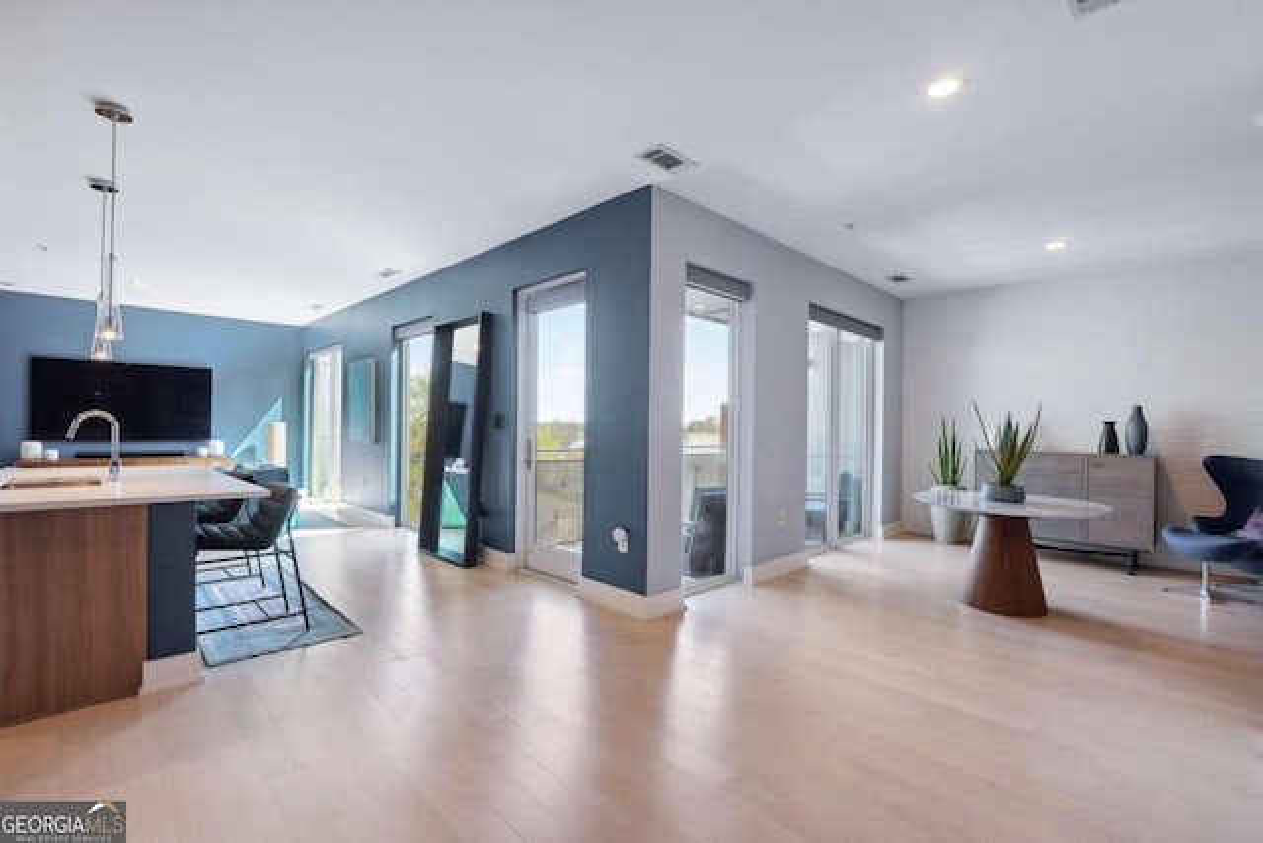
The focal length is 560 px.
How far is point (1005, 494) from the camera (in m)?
3.641
